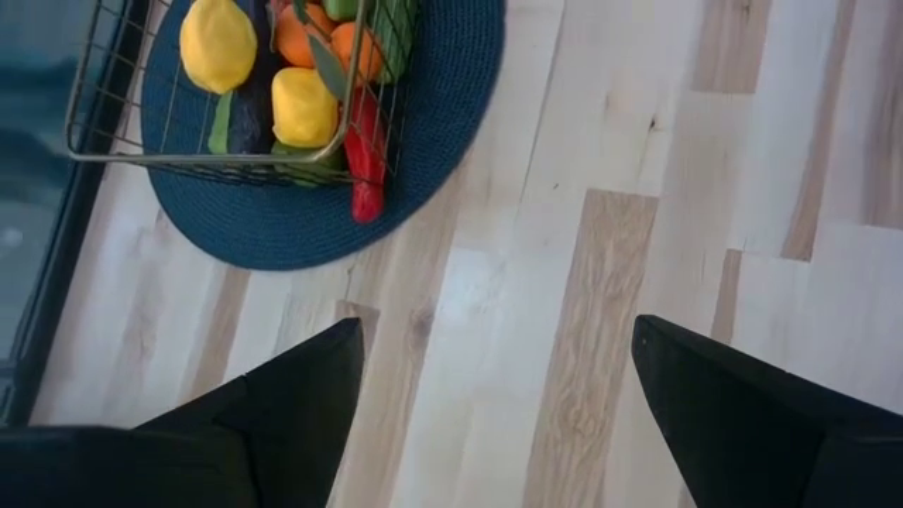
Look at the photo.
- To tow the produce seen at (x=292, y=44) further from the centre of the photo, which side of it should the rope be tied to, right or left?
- Left
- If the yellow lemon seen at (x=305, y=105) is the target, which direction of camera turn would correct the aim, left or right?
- Left
